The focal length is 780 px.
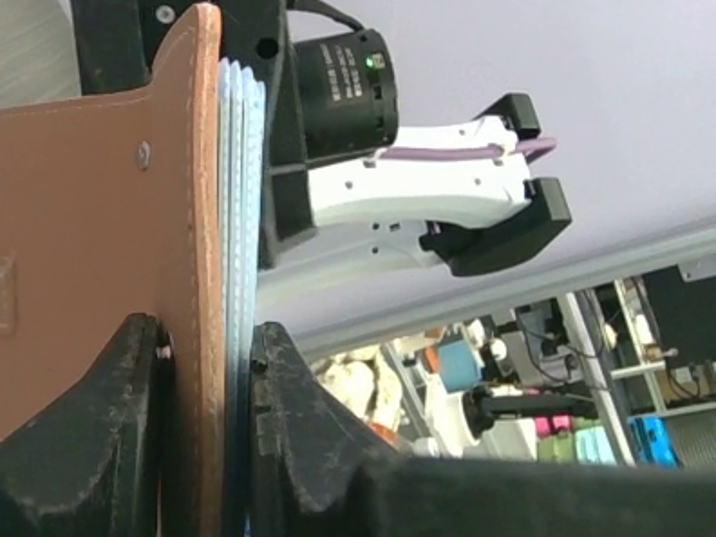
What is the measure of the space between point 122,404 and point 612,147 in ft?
2.89

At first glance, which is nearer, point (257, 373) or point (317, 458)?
point (317, 458)

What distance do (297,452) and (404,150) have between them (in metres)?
0.40

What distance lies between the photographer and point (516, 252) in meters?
0.56

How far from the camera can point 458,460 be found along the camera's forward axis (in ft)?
0.12

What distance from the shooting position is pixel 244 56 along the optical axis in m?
0.24

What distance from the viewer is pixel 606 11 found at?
83.6cm

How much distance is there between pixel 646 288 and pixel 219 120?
1087 millimetres

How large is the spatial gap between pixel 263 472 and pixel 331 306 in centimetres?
97.6

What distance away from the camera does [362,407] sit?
43.98 inches

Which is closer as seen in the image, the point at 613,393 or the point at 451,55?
the point at 451,55

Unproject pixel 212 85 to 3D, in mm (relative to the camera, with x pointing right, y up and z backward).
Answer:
(-22, 28, -118)

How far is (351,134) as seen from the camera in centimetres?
35.7

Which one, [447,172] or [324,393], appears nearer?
[324,393]

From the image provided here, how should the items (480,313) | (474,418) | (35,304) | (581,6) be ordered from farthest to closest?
(474,418) → (480,313) → (581,6) → (35,304)

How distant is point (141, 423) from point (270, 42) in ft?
0.59

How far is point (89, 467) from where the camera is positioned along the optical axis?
0.07 meters

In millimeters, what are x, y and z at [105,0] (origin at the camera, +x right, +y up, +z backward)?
(-80, 85, -236)

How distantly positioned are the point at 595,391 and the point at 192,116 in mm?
1149

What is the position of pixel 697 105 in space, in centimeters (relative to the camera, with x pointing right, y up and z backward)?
(34.5, 17.1, -88.0)

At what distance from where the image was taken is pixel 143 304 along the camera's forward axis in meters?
0.15

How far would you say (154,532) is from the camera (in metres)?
0.10

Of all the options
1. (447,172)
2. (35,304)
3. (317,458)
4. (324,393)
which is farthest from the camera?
(447,172)
